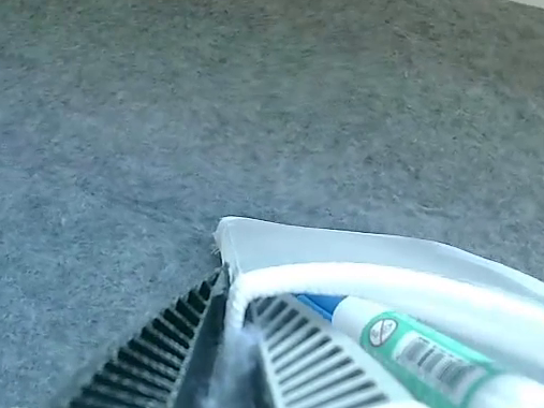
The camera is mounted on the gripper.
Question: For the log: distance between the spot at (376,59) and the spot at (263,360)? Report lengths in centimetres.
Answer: 31.9 cm

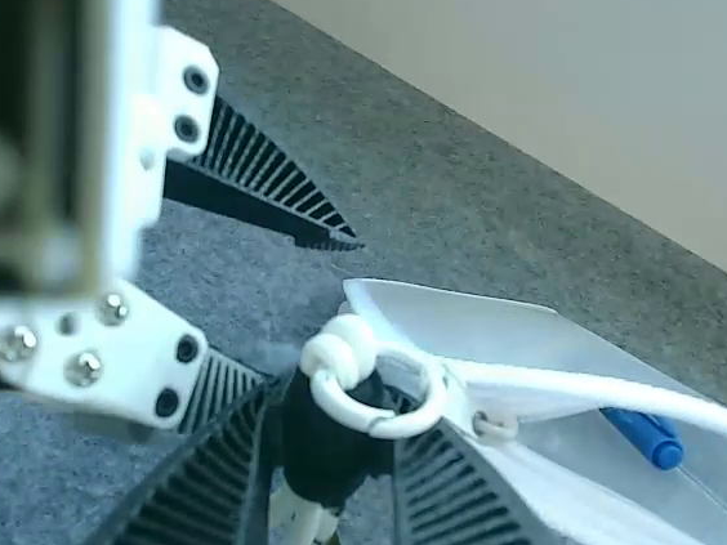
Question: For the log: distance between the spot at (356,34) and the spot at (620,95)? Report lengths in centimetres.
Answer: 23.5 cm

